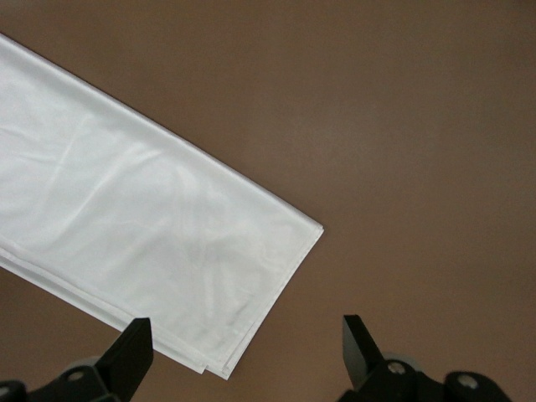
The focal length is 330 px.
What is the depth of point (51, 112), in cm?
55.5
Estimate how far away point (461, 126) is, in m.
0.565
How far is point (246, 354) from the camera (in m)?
0.607
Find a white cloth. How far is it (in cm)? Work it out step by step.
Location: (126, 226)
Endpoints: (65, 300), (164, 129)
Size in pixels = √((164 - 65)² + (300 - 129)²) = 198 px
Actual size ≈ 36.1 cm
Depth = focal length × actual size / size in pixels = 330 × 36.1 / 198 = 60.2 cm
